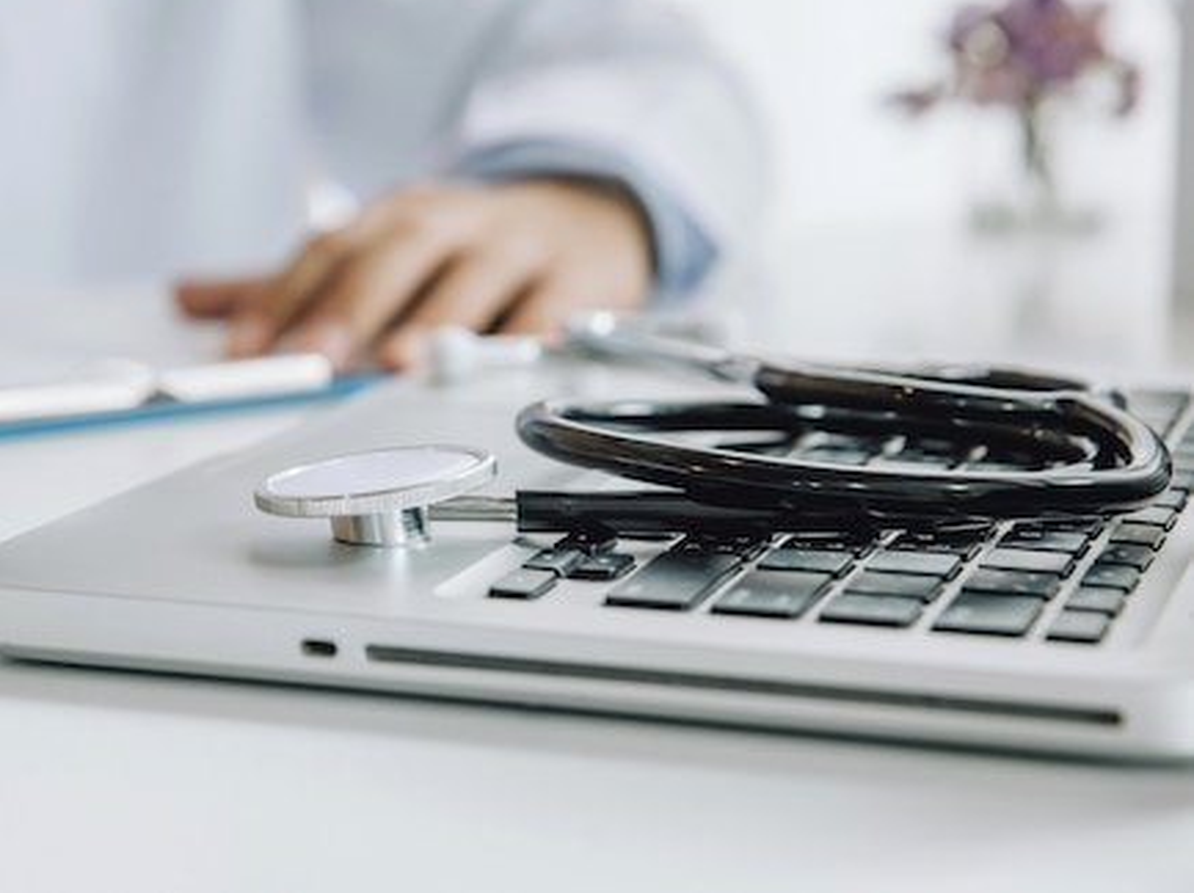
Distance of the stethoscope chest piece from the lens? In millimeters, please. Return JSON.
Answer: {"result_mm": 685}
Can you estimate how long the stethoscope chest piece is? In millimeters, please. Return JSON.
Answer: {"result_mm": 52}
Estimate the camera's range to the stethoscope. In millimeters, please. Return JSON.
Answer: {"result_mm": 752}
